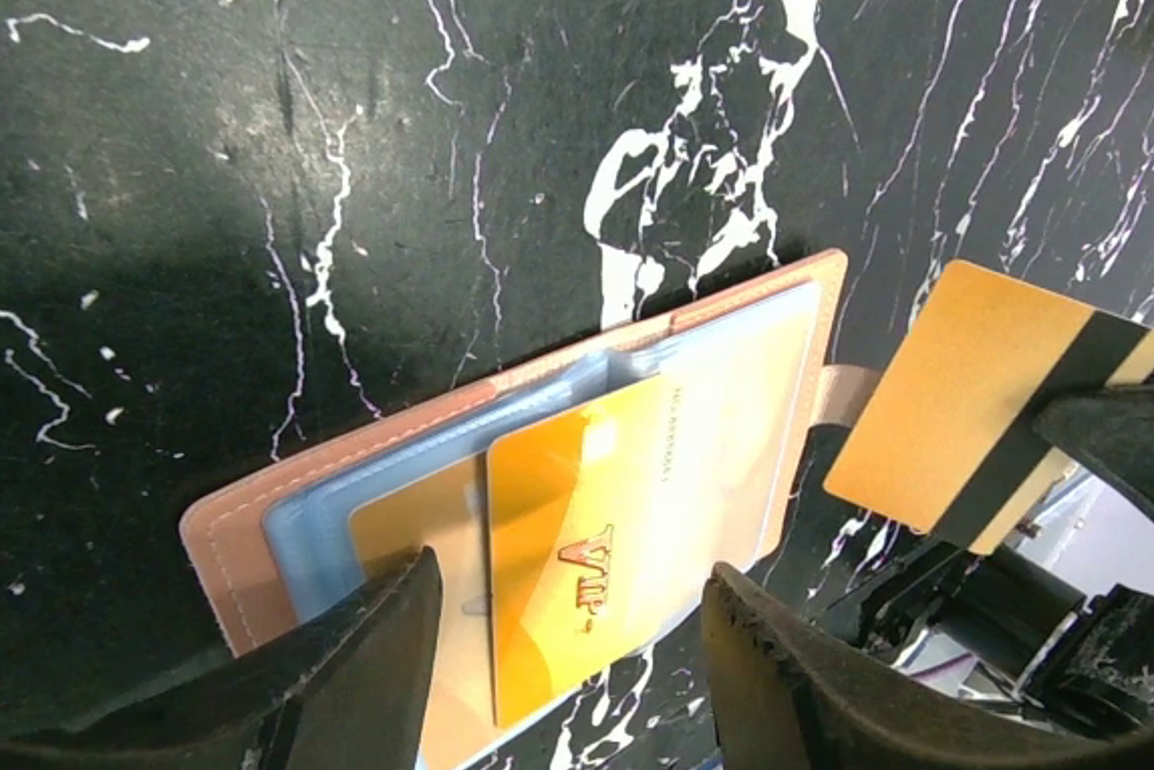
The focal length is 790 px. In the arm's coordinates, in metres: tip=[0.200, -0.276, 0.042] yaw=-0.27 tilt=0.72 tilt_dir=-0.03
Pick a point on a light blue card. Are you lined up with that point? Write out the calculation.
Light blue card: pixel (319, 527)
Spot straight below the gripper: (519, 529)
Gap right in the picture ≈ -0.035 m
Gap up in the picture ≈ 0.019 m
Picture right, in the arm's axes = (cos(yaw), sin(yaw)) = (cos(-0.27), sin(-0.27)) = (0.964, -0.267)
Picture up, in the arm's axes = (-sin(yaw), cos(yaw)) = (0.267, 0.964)
Move = gap right × picture right + gap up × picture up = -0.035 × (0.964, -0.267) + 0.019 × (0.267, 0.964) = (-0.029, 0.028) m
Goal = tip + move = (0.200, -0.276) + (-0.029, 0.028) = (0.171, -0.248) m
Distance to move = √((-0.029)² + 0.028²) = 0.040 m
Lined up (within 0.02 m)? 0.040 ≥ 0.02, so no
